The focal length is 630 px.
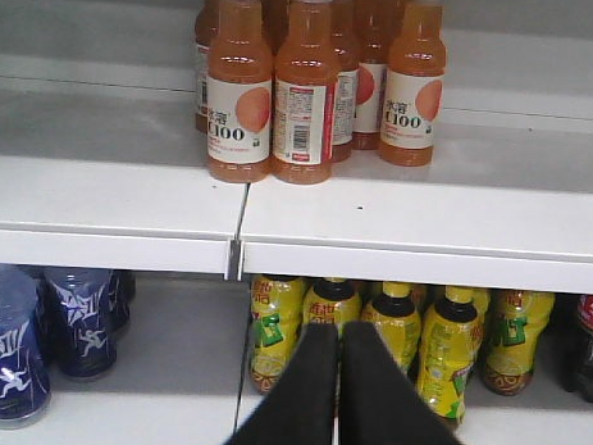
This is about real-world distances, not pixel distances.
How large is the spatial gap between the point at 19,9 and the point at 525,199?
0.644 meters

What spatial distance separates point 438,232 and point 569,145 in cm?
33.3

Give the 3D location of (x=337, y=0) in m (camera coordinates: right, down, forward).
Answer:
(0.040, -0.219, 0.622)

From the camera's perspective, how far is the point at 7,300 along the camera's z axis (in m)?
0.678

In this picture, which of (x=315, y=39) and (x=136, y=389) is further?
(x=136, y=389)

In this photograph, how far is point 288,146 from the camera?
0.639 metres

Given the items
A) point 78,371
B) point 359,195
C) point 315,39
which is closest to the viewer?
point 315,39

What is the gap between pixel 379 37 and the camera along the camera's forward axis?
692 mm

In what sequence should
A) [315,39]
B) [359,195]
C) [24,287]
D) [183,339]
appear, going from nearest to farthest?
1. [315,39]
2. [359,195]
3. [24,287]
4. [183,339]

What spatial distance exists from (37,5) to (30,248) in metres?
0.391

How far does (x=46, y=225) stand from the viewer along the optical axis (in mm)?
556

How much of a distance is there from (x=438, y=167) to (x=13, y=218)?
0.436 meters

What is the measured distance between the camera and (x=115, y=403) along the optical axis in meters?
0.785

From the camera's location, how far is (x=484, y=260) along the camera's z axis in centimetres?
55.4

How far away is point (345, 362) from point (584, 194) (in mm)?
655

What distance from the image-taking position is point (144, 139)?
0.732 metres

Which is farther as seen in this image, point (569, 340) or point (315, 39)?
point (569, 340)

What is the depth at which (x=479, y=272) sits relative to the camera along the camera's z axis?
0.559 m

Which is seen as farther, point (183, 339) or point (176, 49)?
point (183, 339)

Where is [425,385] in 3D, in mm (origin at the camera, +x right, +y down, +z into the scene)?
(147, 185, 719)

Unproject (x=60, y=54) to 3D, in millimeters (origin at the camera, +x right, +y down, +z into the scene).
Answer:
(-298, -214, 829)

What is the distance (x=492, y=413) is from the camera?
792 mm

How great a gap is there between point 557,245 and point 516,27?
0.350 m
